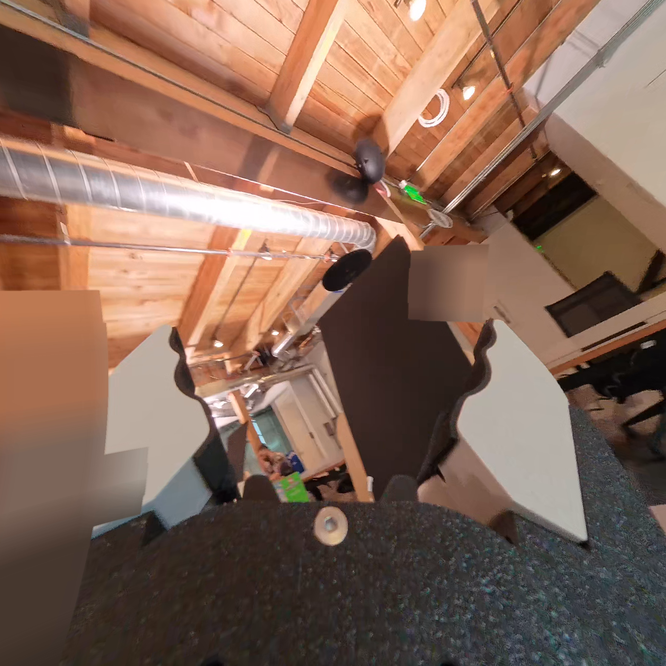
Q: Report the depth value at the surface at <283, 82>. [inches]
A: about 84.1 in
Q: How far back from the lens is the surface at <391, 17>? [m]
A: about 2.215 m
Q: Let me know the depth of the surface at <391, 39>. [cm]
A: about 234.5 cm
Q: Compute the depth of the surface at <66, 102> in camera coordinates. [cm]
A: about 105.0 cm
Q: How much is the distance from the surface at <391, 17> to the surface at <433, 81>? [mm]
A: about 617 mm
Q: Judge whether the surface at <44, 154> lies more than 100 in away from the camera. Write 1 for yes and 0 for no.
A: 0
